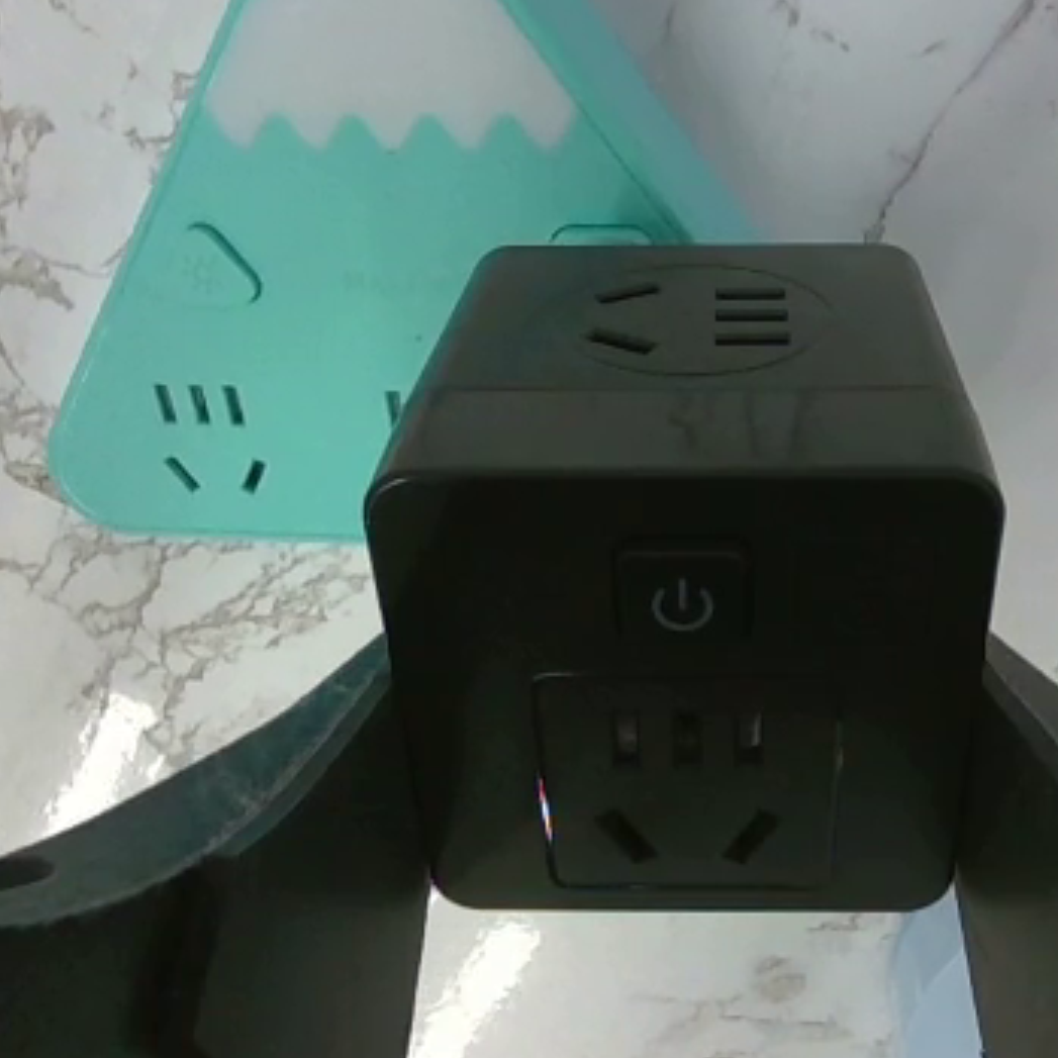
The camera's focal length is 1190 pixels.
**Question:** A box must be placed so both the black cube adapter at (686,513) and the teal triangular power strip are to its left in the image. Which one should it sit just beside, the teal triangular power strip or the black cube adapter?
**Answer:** the black cube adapter

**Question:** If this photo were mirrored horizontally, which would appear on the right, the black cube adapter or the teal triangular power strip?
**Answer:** the teal triangular power strip

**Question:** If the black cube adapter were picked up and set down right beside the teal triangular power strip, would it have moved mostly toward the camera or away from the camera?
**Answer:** away from the camera

